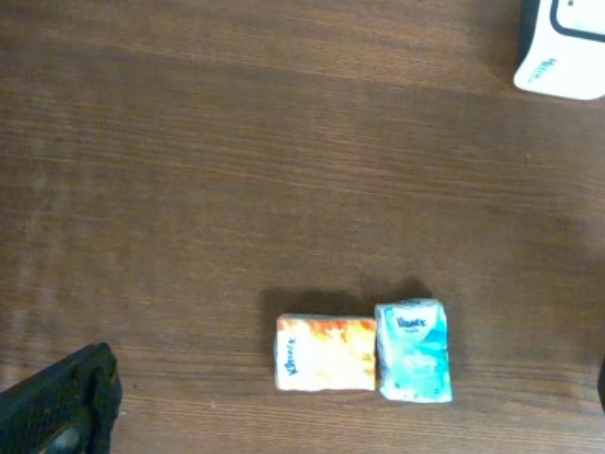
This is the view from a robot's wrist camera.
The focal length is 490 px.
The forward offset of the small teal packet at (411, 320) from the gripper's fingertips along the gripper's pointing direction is 22.1 cm.
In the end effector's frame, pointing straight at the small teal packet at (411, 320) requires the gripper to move down.
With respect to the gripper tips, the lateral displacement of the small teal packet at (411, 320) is 3.5 cm right.
